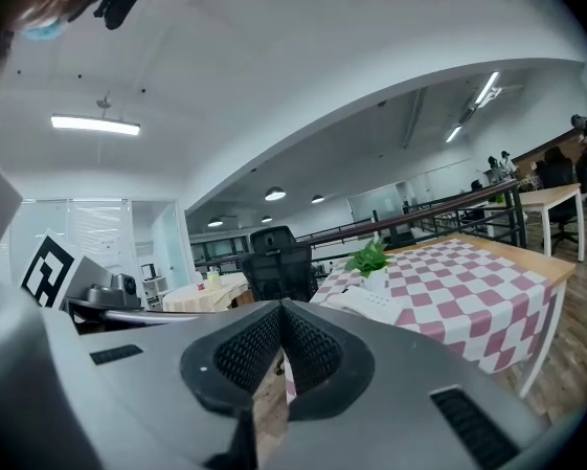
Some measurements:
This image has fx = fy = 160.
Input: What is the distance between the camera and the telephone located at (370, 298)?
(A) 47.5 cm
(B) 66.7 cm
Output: (A)
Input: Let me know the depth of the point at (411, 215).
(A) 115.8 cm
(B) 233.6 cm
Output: (A)
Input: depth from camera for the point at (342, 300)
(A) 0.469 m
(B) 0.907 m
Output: (A)
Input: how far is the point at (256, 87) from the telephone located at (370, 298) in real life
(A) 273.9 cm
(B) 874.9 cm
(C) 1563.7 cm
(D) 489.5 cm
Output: (A)
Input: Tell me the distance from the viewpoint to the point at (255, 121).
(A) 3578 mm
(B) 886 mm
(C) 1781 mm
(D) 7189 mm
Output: (C)
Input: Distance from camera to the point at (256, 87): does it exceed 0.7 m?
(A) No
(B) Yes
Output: (B)
